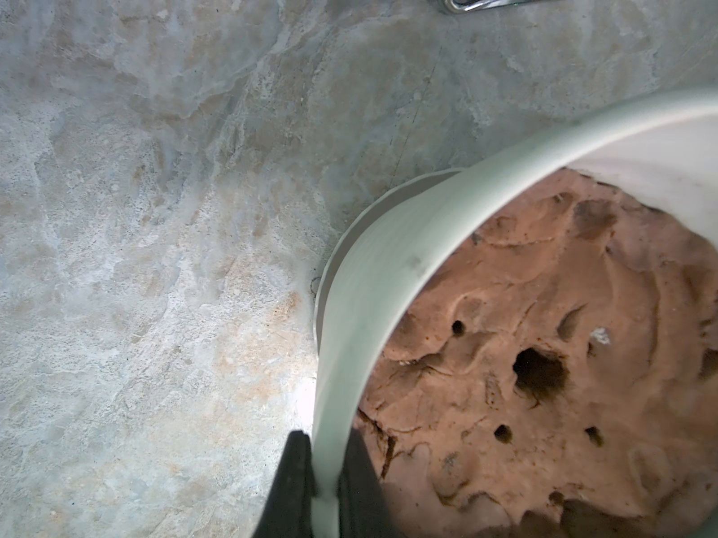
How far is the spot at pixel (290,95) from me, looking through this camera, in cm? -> 22.1
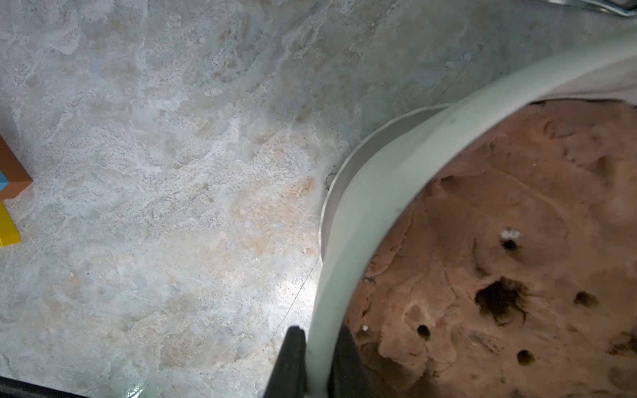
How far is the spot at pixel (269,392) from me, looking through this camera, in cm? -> 6.4
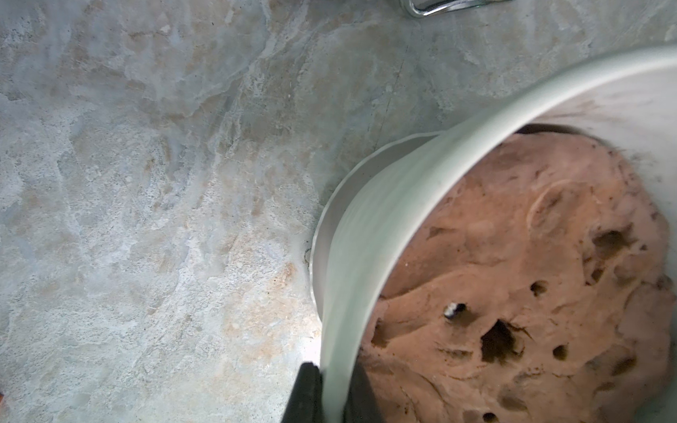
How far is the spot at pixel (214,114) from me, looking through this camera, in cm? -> 23.0
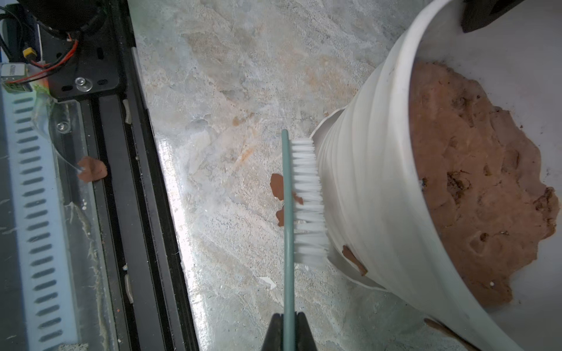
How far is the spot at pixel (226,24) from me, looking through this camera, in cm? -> 23.7
